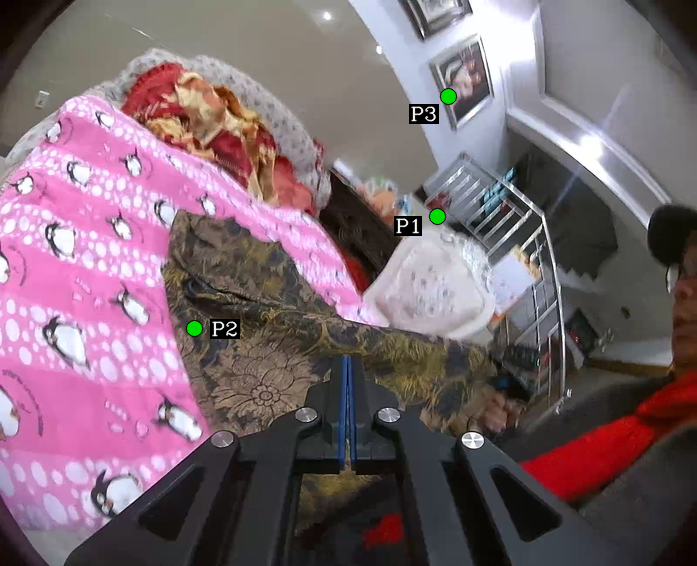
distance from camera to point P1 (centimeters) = 257
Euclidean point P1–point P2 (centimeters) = 267
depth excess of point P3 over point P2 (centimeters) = 148
